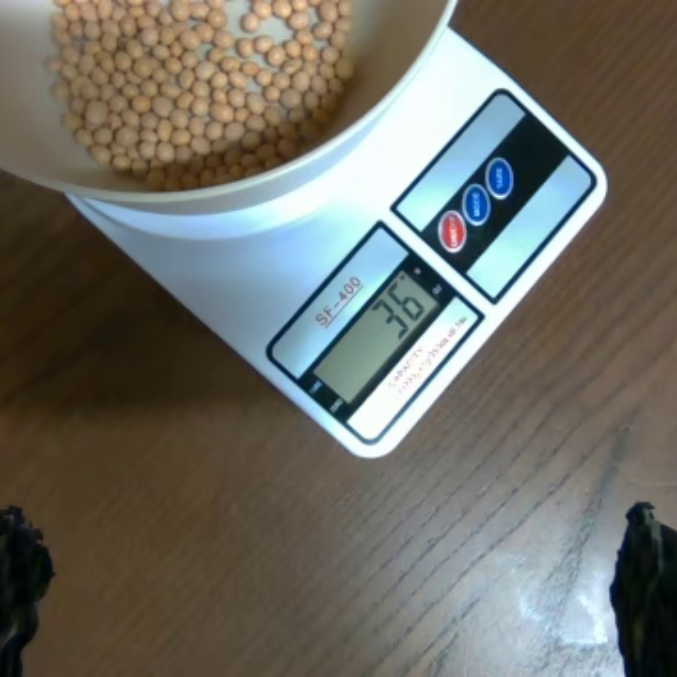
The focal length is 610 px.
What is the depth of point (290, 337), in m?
0.231
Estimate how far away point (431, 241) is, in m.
0.238
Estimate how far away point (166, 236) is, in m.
0.232
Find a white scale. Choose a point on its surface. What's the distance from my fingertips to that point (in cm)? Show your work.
Where the fingertips would meet: at (330, 555), depth ≈ 9.5 cm
White scale: at (358, 299), depth ≈ 23.4 cm
Ahead = object depth - fingertip depth = 23.4 - 9.5 = 13.9 cm
Right of the fingertips ≈ 0.9 cm
Down from the fingertips ≈ -4.8 cm
Total distance = √(ahead² + right² + down²) = √(13.9² + 0.9² + (-4.8)²) = 14.7 cm
